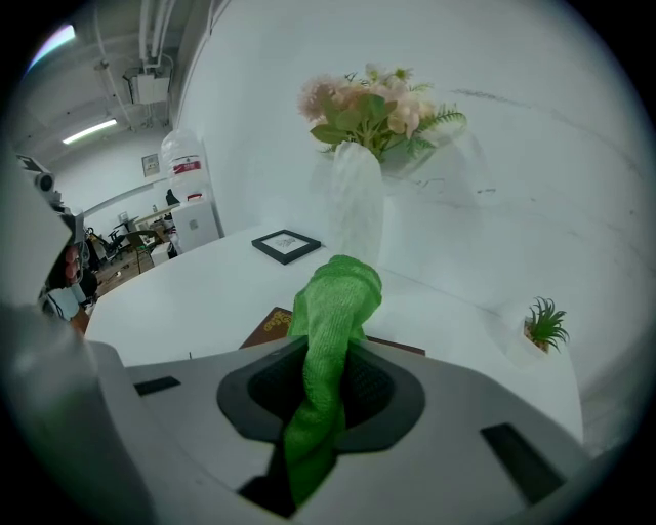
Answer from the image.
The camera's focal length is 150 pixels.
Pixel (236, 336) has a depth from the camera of 17.3 cm.
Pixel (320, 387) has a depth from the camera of 7.3 cm.
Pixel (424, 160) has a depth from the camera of 18.0 cm.
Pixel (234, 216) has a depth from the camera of 74.5 cm.
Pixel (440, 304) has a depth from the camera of 21.4 cm.
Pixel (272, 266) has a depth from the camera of 31.7 cm.
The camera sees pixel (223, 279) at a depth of 27.5 cm.
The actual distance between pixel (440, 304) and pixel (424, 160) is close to 22.3 cm.
